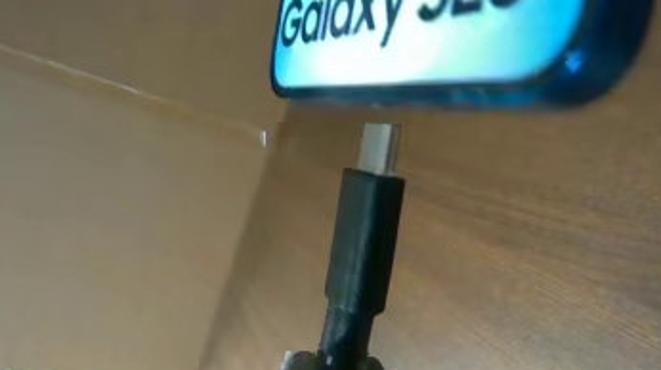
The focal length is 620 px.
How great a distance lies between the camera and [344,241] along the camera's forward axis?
0.09 metres

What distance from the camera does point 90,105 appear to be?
81.1 cm

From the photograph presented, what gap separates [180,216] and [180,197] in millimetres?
28

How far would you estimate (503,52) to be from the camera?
0.195ft

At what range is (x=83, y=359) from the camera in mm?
881

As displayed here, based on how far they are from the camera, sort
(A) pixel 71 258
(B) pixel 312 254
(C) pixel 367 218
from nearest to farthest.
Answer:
(C) pixel 367 218 → (B) pixel 312 254 → (A) pixel 71 258

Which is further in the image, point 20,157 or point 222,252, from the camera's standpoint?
point 222,252

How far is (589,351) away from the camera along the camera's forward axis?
31.6 centimetres

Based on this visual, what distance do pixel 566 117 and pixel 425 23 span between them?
332mm

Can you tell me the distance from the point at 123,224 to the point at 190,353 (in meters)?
0.22

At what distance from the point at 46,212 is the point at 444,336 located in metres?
0.60

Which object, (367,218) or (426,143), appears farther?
(426,143)

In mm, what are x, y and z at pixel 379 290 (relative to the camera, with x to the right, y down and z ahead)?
(7, 15, 87)

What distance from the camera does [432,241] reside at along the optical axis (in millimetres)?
468

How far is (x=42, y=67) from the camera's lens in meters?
0.78

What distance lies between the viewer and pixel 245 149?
0.89 m

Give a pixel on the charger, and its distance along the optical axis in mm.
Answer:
[365,226], 87 mm

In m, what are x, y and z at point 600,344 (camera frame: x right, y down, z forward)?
(0.136, 0.080, 0.311)
